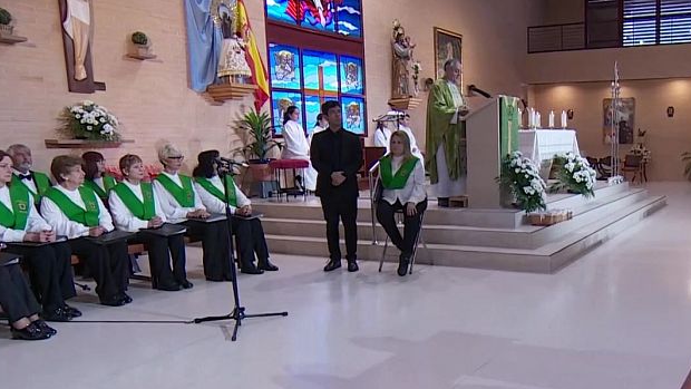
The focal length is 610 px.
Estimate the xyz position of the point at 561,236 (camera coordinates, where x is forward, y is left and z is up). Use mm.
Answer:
(6370, -2185, -428)

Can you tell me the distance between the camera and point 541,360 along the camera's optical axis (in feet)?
11.1

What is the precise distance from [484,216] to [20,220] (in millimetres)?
4216

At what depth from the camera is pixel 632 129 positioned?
52.8ft

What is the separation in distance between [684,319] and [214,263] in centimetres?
364

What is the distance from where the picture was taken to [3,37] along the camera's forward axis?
18.4 ft

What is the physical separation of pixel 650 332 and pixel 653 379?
2.55 feet

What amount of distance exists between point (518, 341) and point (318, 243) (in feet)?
10.4

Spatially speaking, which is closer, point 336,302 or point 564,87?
point 336,302

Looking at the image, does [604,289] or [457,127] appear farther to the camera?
[457,127]

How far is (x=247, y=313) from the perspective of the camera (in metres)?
4.40

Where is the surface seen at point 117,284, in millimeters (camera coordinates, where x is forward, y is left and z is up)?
(4730, 1787, -708)

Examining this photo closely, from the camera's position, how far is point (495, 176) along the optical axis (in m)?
6.40

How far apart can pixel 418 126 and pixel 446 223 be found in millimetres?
6419

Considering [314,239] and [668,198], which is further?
[668,198]

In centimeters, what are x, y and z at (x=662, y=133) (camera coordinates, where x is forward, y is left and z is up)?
(1586, -797, 155)

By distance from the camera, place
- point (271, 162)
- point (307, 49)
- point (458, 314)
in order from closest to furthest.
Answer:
point (458, 314) → point (271, 162) → point (307, 49)

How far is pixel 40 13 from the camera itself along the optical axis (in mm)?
6068

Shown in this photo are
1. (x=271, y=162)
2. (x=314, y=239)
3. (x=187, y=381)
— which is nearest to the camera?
(x=187, y=381)

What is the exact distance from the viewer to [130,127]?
6.98 meters

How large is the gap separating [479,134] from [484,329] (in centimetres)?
291

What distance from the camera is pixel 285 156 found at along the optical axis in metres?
8.56

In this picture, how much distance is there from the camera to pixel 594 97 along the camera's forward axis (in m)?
16.6
